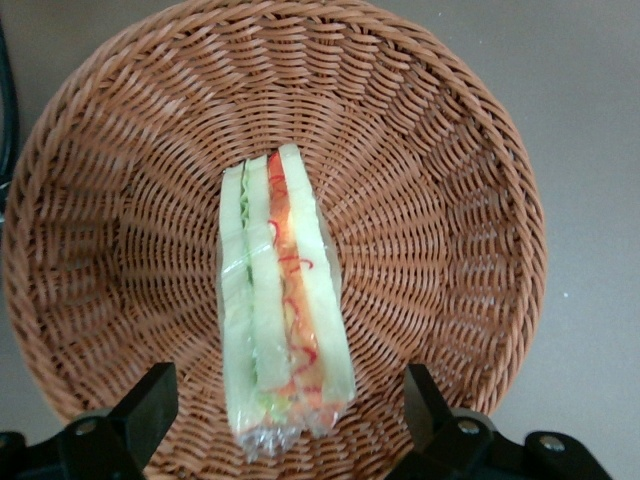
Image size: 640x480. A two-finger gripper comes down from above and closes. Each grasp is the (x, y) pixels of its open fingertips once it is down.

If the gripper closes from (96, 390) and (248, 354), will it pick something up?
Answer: No

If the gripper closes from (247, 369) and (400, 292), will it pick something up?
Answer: No

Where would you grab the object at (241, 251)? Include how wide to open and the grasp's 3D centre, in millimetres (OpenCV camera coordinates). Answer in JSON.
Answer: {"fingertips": [[188, 340], [381, 339]], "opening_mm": 84, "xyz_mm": [-16, 41, 168]}

